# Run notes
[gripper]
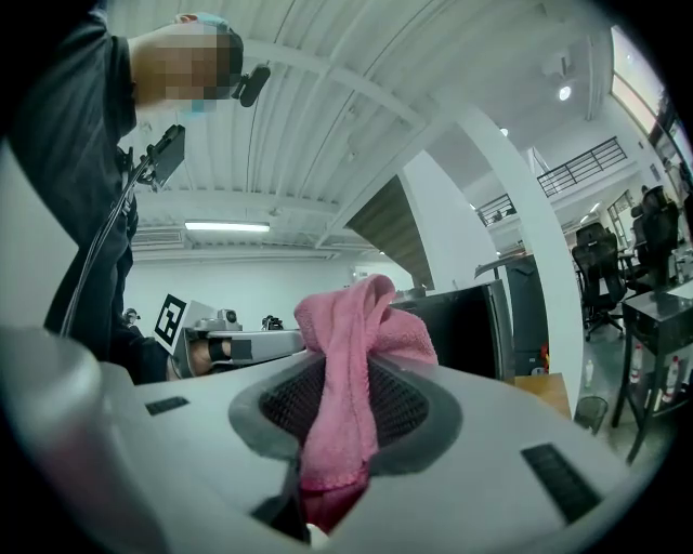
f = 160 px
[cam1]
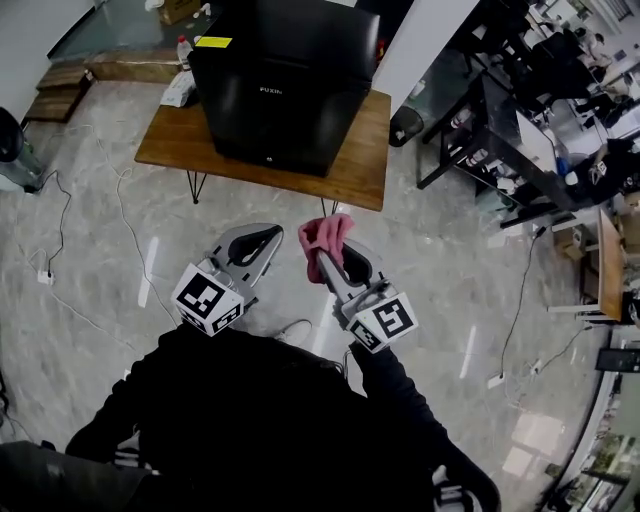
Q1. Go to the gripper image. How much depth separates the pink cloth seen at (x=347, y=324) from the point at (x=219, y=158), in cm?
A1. approximately 124 cm

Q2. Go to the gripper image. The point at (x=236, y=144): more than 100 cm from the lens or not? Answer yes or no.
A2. yes

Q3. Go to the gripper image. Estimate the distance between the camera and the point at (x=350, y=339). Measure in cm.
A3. approximately 10 cm

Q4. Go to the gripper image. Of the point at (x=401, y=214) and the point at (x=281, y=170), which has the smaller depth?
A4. the point at (x=281, y=170)

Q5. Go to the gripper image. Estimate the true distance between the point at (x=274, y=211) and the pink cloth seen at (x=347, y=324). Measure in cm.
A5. approximately 229 cm

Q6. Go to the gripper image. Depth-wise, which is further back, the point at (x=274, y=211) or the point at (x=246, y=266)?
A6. the point at (x=246, y=266)

